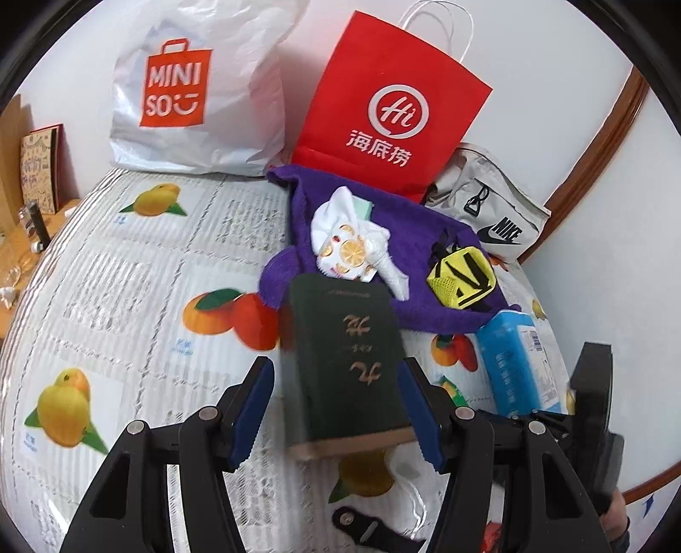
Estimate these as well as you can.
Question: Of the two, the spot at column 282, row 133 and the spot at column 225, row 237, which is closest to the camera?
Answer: spot at column 225, row 237

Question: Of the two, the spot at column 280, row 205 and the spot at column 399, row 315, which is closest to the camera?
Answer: spot at column 399, row 315

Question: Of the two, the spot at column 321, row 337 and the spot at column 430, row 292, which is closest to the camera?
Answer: spot at column 321, row 337

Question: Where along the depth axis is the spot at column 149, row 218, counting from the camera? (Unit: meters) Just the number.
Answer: 0.220

